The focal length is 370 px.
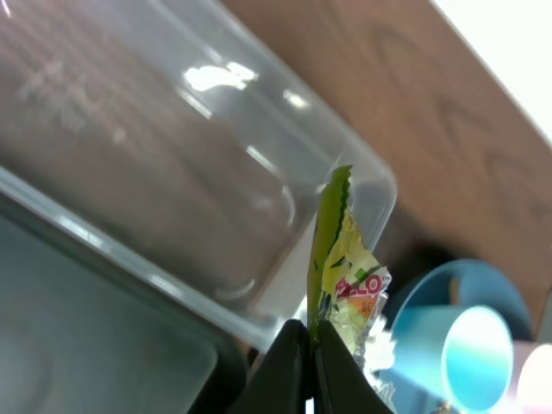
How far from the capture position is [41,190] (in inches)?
9.58

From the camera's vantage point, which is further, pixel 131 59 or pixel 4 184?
pixel 131 59

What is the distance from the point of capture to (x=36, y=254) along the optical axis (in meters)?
0.238

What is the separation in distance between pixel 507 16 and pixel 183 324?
17.19 inches

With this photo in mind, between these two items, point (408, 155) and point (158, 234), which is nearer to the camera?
point (158, 234)

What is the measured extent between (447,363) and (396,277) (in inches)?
3.35

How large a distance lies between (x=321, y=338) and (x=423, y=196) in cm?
33.4

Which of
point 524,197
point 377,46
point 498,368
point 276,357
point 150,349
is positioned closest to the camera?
point 276,357

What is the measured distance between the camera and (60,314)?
0.239 m

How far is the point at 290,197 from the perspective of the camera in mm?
313

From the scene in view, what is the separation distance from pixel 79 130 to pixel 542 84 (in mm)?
481

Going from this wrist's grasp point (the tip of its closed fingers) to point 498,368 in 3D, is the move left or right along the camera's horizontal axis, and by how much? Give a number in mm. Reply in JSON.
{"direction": "right", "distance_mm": 168}

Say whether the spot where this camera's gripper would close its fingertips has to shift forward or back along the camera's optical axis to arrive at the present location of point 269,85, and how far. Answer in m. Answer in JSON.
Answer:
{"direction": "forward", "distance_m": 0.150}

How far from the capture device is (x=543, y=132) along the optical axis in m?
0.471

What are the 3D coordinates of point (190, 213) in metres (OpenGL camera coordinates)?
(-0.062, -0.005, -0.279)

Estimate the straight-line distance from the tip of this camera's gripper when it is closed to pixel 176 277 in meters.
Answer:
0.192

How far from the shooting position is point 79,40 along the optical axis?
26.1cm

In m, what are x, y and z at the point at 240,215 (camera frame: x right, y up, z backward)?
(-0.027, -0.007, -0.294)

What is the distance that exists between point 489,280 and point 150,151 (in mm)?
325

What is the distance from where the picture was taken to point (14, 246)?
0.234m

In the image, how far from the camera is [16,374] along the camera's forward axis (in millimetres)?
227

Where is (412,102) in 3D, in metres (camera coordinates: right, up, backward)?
(0.146, 0.111, -0.389)

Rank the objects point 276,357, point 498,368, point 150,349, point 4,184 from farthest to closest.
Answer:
1. point 498,368
2. point 150,349
3. point 4,184
4. point 276,357

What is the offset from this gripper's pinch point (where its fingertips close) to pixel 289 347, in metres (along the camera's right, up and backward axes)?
(-0.003, 0.004, 0.016)

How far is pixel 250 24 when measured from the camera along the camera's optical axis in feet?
1.050

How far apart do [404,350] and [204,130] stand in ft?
0.768
